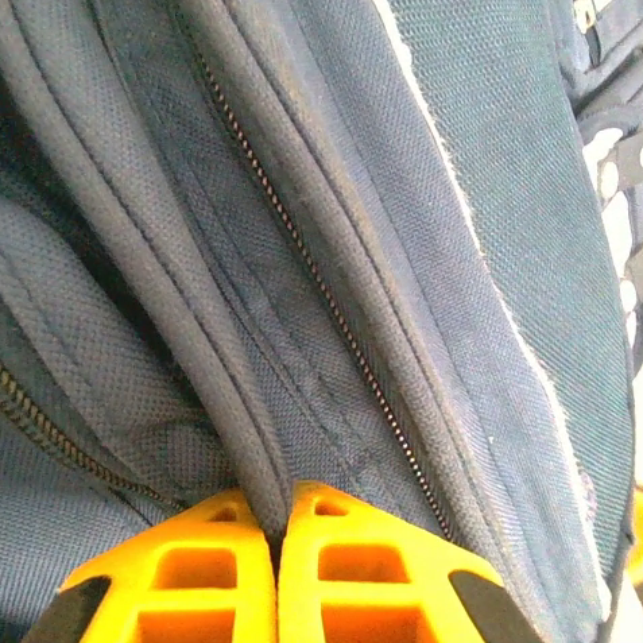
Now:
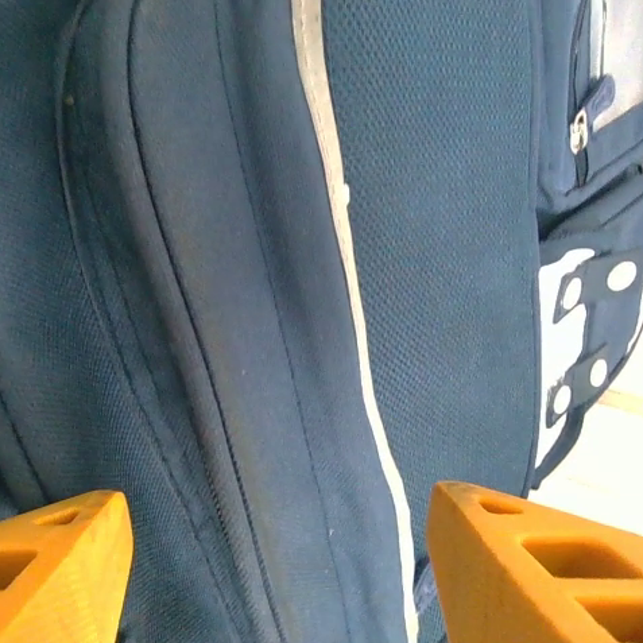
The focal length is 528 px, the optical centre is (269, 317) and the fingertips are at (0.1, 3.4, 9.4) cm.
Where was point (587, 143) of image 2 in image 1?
[594, 21]
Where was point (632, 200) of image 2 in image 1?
out of view
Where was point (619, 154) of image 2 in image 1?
[626, 31]
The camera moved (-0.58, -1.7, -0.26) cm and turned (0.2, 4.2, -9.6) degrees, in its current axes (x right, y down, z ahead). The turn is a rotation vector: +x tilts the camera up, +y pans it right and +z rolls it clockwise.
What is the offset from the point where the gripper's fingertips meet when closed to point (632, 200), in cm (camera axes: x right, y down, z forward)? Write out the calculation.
Same point in image 1: out of view, so can't triangulate
Depth ≈ 25.4 cm
Right of the camera ≈ 17.8 cm
Down from the camera ≈ -5.7 cm
From the fingertips = (right, down, depth) − fingertips = (17.8, -5.7, 25.4) − (0.1, 3.4, 9.4) = (17.7, -9.1, 16.0) cm
Between the fingers? no
